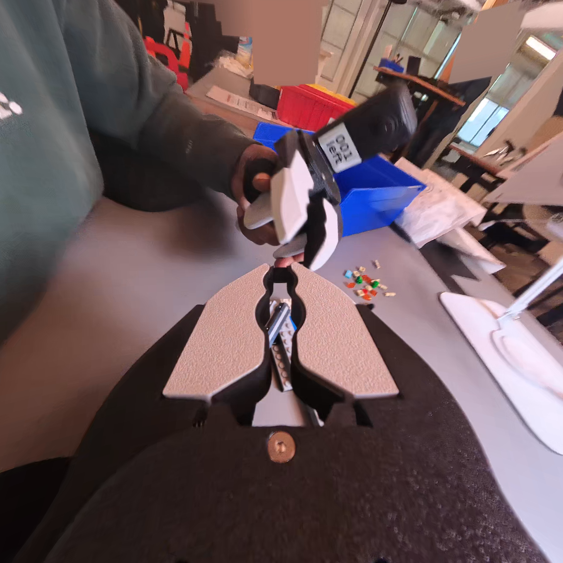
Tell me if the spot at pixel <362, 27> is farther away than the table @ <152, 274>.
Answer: yes
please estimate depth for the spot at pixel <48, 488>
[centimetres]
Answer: 11.3 centimetres
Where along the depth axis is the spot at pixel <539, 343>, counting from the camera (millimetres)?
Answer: 398 millimetres
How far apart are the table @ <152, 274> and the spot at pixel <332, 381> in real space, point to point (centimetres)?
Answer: 22.5 centimetres
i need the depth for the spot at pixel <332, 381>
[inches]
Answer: 2.6 inches
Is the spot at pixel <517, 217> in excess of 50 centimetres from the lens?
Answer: yes
